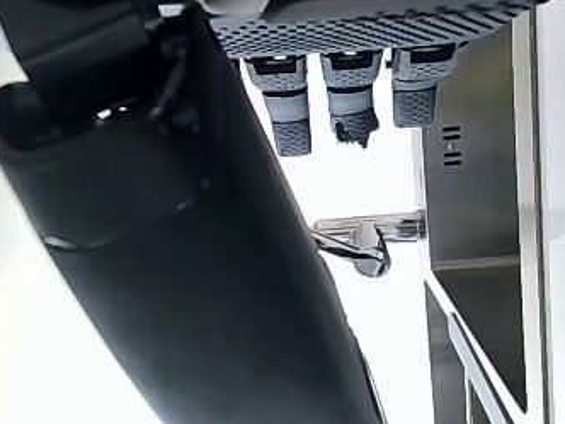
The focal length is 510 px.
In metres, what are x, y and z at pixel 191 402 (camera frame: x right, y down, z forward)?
(-0.014, 0.029, 0.080)

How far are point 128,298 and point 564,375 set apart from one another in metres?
0.276

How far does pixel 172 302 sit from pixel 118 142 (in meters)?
0.024

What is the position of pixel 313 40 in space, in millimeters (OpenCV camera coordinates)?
(6, -34, 100)

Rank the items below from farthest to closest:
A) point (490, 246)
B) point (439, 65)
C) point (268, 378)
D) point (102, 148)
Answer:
point (490, 246), point (439, 65), point (268, 378), point (102, 148)

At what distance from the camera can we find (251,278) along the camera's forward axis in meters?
0.070

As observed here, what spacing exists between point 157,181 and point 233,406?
3.9 cm

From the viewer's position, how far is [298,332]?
76mm

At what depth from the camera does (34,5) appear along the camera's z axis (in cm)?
5.4

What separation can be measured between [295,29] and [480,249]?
540 mm

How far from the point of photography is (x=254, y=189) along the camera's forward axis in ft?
0.219

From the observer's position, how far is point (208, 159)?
6.2cm

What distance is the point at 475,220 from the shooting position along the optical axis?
575mm

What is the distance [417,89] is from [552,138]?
0.133 meters

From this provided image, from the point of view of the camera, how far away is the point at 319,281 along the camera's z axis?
0.077 meters

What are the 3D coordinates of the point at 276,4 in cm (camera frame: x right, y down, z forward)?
(-0.1, -2.7, 6.5)

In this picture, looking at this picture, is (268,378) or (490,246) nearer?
(268,378)

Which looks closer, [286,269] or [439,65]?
[286,269]

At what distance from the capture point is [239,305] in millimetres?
72

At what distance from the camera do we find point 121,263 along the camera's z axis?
0.066m

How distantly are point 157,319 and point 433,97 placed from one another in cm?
12.9

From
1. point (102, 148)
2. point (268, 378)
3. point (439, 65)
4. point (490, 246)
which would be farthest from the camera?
point (490, 246)
